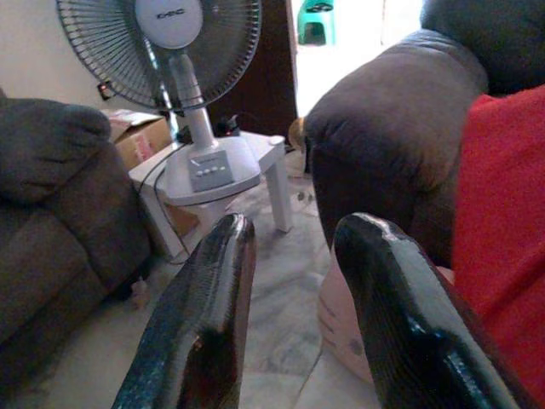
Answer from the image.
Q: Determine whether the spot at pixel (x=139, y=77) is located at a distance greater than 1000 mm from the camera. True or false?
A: False.
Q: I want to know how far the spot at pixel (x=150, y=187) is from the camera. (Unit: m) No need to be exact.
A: 0.93 m.
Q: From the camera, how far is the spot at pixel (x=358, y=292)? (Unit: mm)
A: 90 mm.
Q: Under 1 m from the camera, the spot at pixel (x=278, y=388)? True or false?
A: True.
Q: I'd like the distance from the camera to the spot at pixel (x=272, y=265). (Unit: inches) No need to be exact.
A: 43 in.
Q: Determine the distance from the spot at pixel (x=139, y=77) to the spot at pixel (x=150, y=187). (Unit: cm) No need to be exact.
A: 36 cm.
